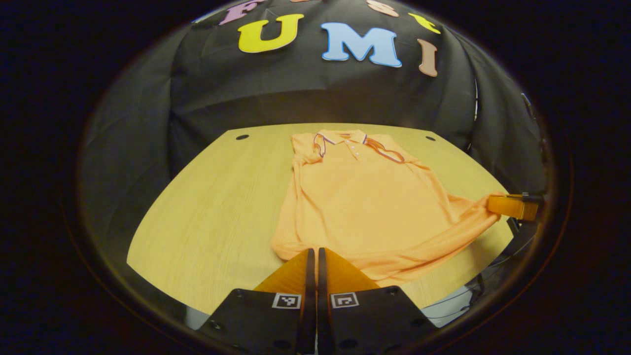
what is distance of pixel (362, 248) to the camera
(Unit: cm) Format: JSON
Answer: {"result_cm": 20.2}
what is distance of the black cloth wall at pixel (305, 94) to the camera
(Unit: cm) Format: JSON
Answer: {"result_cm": 63.5}
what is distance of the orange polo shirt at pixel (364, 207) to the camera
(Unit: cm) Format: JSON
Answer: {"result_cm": 27.0}
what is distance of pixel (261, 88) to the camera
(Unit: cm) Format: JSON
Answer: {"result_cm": 60.1}
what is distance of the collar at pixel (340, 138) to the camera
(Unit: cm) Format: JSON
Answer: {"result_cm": 51.6}
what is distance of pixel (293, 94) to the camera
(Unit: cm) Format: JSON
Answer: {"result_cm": 63.4}
